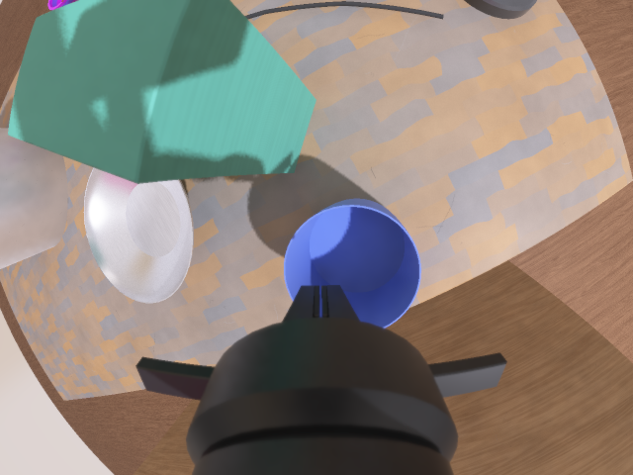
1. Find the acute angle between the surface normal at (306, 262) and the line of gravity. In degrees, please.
~87°
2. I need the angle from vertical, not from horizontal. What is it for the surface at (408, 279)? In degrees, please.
~2°
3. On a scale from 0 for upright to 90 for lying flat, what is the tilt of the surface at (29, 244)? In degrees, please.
~3°
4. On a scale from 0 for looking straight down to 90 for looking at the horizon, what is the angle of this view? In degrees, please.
~17°
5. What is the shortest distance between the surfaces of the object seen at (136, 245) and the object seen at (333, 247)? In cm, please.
~8.7 cm
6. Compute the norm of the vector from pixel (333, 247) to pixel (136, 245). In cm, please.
~21.4 cm
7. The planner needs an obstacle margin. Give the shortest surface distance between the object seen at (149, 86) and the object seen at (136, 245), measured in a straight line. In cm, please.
~0.8 cm
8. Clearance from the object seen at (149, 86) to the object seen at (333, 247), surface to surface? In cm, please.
~3.8 cm
